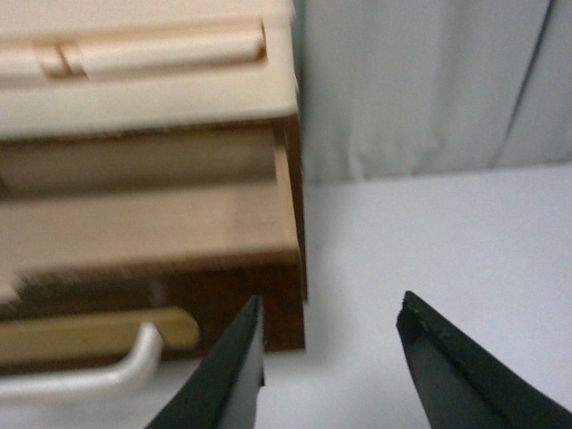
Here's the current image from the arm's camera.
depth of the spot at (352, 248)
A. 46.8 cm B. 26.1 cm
A
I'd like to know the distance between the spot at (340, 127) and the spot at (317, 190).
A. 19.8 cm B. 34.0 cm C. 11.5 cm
C
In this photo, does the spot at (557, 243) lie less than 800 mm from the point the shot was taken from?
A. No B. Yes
B
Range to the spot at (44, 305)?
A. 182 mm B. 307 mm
A
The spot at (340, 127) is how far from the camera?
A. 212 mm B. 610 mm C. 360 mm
B
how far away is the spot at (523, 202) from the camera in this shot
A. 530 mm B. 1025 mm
A
